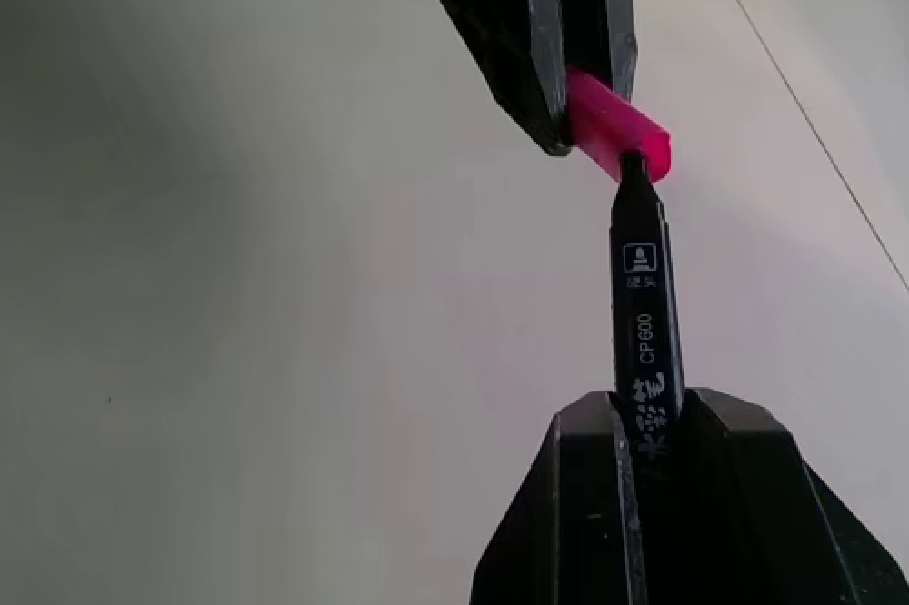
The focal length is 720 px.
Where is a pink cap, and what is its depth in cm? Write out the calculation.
Pixel: (609, 128)
Endpoints: (591, 157), (629, 106)
Size in the image = √((629 - 591)² + (157 - 106)²) = 64 px
Actual size ≈ 1.1 cm
Distance = focal length · actual size / size in the image = 720 · 1.1 / 64 = 12.4 cm
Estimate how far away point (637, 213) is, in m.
0.108
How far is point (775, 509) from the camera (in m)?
0.064
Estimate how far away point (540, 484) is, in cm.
7.1
